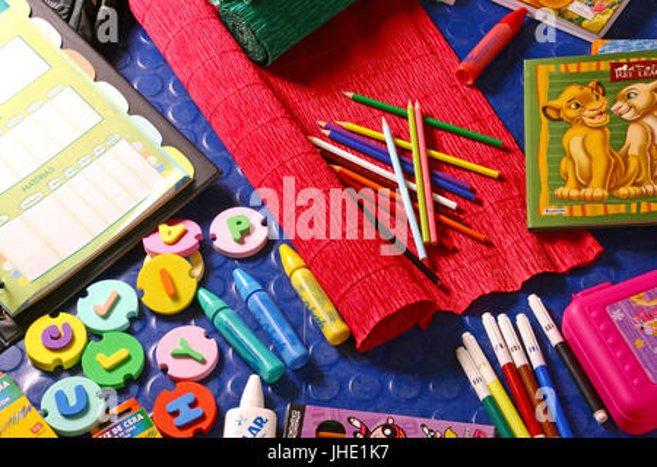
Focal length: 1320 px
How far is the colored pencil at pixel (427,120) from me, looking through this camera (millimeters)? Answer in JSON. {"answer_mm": 1316}
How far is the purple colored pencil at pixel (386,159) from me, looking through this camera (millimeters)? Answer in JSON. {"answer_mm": 1292}
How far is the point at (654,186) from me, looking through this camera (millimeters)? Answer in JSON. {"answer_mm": 1263}
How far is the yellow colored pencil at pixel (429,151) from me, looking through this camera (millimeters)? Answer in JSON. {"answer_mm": 1299}
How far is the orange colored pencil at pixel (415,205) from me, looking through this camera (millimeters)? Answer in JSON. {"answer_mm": 1278}
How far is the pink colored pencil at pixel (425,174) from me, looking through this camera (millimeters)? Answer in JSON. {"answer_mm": 1277}
